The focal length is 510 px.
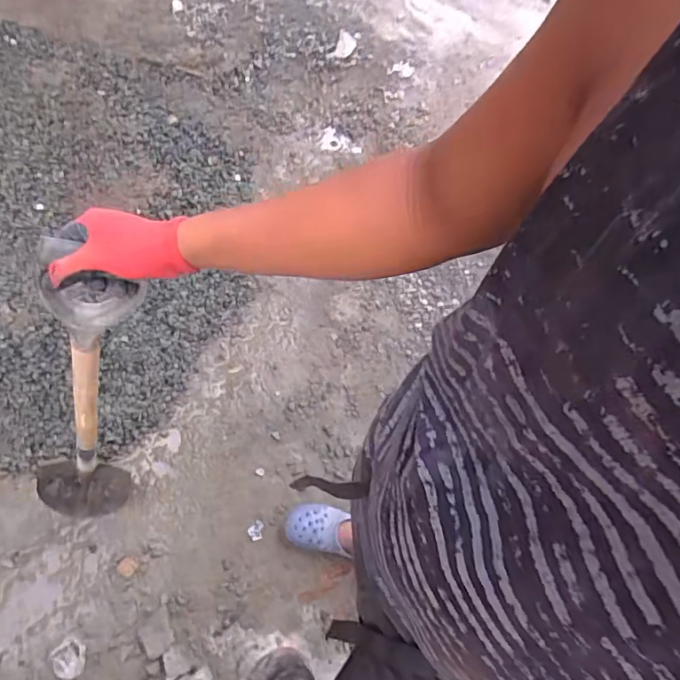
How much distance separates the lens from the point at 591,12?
28.2cm

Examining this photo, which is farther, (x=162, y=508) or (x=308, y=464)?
(x=308, y=464)

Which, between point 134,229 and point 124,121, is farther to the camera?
point 124,121

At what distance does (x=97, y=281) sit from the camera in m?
0.481

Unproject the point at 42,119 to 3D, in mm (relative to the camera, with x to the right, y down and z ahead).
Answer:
(-993, -731, 1544)

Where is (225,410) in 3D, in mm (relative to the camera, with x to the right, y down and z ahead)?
(-346, 209, 1439)

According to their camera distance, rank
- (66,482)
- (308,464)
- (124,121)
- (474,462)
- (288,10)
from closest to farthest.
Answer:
1. (474,462)
2. (66,482)
3. (308,464)
4. (124,121)
5. (288,10)

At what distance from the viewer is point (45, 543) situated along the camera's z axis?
1161mm

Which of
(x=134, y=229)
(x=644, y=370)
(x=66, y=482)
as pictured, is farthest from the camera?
(x=66, y=482)

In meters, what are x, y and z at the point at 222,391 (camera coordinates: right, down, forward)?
(-0.361, 0.156, 1.459)

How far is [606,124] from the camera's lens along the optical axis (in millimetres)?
224

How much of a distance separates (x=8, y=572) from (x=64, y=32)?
6.215ft

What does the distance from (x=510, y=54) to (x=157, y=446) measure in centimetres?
209.5

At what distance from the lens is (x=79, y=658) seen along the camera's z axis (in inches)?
42.39

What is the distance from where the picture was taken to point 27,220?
1422 mm

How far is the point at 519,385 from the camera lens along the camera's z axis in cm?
27.2

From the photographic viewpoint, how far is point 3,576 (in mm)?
1103

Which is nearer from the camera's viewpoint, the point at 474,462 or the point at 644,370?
the point at 644,370

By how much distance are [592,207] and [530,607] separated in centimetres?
20.3

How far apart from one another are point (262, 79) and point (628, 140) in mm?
2109

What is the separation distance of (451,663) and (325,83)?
2133 millimetres

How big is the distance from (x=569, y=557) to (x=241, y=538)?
117.3 centimetres

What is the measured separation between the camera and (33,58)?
1.643 meters
